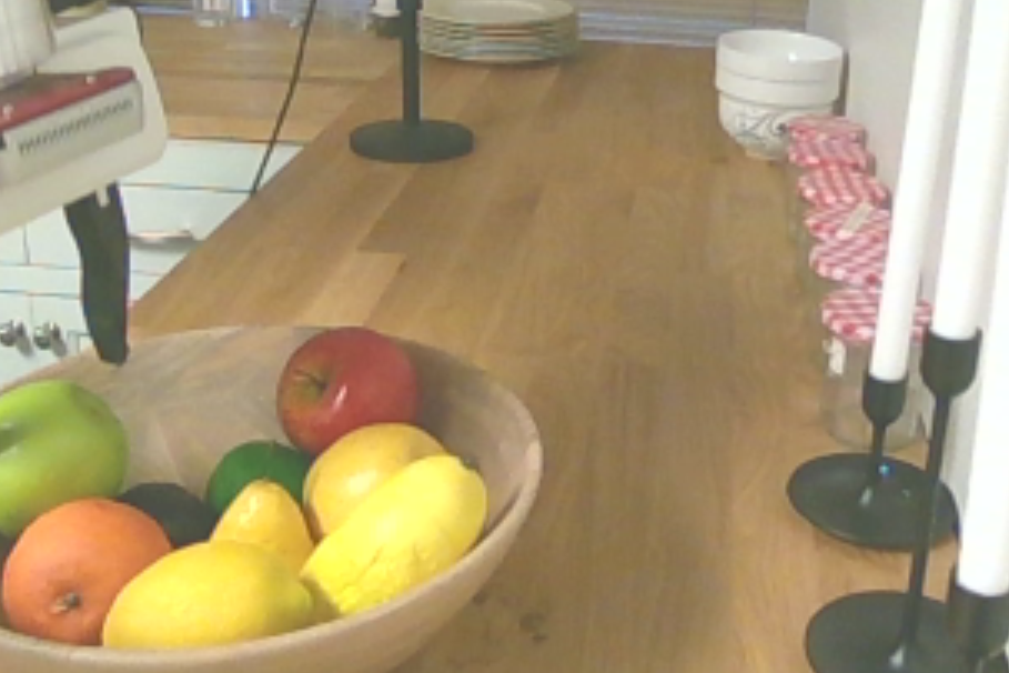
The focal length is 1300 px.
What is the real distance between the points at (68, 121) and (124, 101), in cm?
3.4
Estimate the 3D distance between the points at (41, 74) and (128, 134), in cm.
6.0
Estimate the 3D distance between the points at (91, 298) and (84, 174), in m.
0.070
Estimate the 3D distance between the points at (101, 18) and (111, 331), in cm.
16.0
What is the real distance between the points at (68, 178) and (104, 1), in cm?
9.2
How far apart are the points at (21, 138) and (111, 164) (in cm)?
5.4
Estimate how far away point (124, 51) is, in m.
0.642
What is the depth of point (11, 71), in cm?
57.3
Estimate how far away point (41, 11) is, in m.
0.574
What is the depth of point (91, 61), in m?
0.626
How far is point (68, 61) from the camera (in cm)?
61.4
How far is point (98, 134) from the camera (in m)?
0.636
